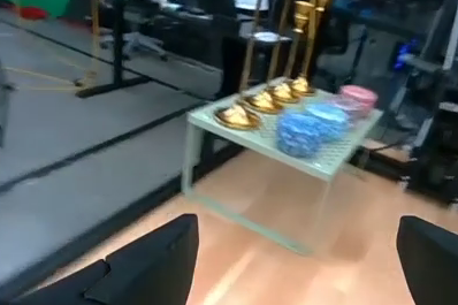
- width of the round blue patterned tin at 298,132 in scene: 5.5 centimetres
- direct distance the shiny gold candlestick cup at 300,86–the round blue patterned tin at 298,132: 25.2 centimetres
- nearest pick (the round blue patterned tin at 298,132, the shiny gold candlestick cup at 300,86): the round blue patterned tin
